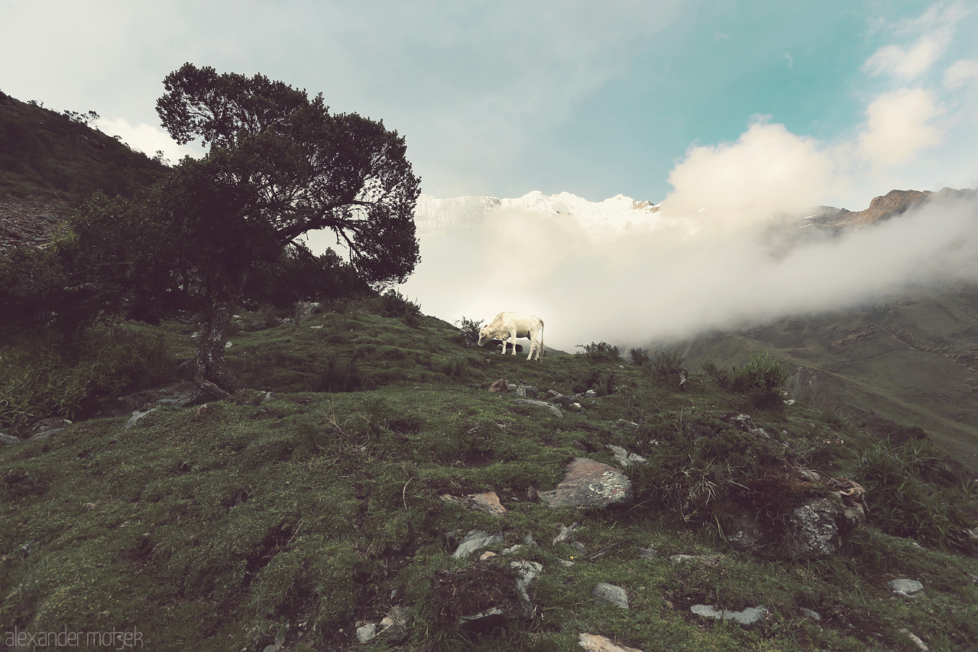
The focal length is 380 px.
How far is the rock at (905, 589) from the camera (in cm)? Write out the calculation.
Endpoints: (887, 585), (923, 586)
Physical span: about 38.3 cm
Span in the image = sqrt((923 - 887)^2 + (586 - 585)^2) = 36 px
Distance = focal length * physical span / span in the image = 380 * 38.3 / 36 = 404.3 cm
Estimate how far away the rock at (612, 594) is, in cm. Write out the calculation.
Endpoints: (591, 591), (627, 599)
Physical span: about 38.2 cm
Span in the image = sqrt((627 - 591)^2 + (599 - 591)^2) = 37 px
Distance = focal length * physical span / span in the image = 380 * 38.2 / 37 = 392.3 cm
